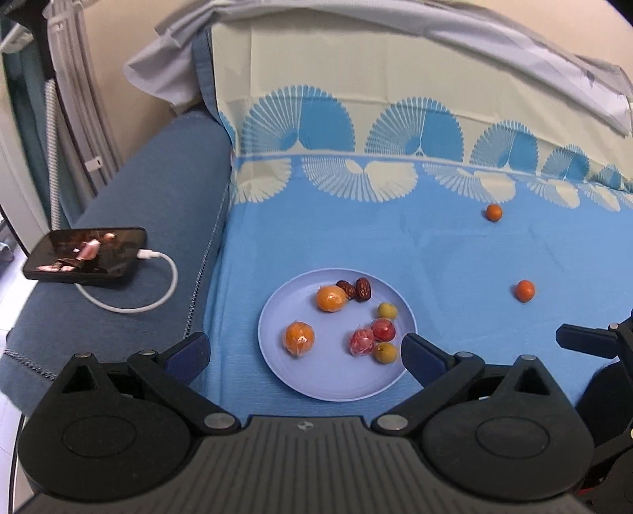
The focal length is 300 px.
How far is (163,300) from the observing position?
0.792 feet

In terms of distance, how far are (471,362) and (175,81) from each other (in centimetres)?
77.4

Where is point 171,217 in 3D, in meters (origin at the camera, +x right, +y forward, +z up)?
(-0.182, 0.358, 0.061)

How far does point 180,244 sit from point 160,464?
0.35 m

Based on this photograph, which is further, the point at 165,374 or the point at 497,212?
the point at 497,212

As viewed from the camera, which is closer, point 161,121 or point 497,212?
point 497,212

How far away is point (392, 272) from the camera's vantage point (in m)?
0.46

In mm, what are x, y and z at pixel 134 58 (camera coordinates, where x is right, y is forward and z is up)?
(-399, 461, 471)

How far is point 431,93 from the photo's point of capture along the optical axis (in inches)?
23.29

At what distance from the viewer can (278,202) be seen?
604 mm

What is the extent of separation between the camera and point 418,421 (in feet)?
0.19

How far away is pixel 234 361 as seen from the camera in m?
0.34

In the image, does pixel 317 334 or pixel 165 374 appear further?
pixel 317 334

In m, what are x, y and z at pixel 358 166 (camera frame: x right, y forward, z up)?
(0.120, 0.672, 0.233)

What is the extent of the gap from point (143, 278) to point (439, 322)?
0.38 metres

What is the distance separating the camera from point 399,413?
6.2 cm

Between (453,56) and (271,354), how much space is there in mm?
769

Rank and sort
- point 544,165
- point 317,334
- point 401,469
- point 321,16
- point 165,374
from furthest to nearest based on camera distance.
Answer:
point 544,165 > point 321,16 > point 317,334 > point 165,374 > point 401,469

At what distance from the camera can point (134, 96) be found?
71.6 centimetres

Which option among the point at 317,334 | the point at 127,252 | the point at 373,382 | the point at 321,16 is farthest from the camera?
the point at 321,16

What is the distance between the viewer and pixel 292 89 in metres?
0.58

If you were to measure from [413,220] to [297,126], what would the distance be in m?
0.34

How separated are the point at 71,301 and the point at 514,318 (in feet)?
1.90
